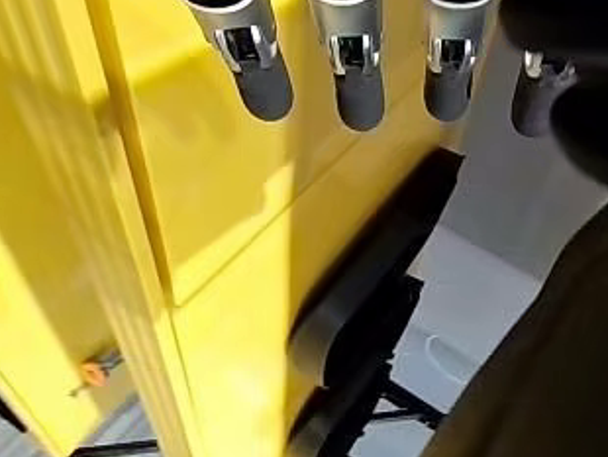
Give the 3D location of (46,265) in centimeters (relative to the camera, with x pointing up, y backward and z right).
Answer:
(-4.9, -83.8, -32.3)

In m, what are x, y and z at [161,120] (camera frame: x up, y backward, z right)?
(0.039, -0.234, -0.050)

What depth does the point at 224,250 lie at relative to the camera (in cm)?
32.6

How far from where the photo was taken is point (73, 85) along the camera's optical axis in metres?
0.206

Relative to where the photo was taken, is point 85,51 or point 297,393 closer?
point 85,51

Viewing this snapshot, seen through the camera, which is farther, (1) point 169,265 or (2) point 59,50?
(1) point 169,265

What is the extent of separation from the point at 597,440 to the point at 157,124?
0.589 feet

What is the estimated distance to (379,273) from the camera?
1.556ft

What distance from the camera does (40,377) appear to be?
3.096ft

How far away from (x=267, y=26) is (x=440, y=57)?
0.167 feet

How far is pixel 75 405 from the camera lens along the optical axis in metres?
1.054

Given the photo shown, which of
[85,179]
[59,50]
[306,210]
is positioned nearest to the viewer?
[59,50]

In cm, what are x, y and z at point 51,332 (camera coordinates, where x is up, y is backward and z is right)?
(-14.6, -91.1, -34.5)

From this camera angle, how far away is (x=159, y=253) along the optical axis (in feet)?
0.926

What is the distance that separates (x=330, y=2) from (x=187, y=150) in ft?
0.390

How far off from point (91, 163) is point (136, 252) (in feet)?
0.156

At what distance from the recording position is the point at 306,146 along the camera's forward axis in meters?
0.342

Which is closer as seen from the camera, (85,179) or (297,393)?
(85,179)

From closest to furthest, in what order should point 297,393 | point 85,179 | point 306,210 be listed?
point 85,179 < point 306,210 < point 297,393

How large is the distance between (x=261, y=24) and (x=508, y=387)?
0.450ft

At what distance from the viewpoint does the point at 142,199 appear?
0.257m

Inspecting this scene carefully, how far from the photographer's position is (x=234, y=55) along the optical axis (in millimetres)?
154

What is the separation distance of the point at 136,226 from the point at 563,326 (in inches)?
6.74
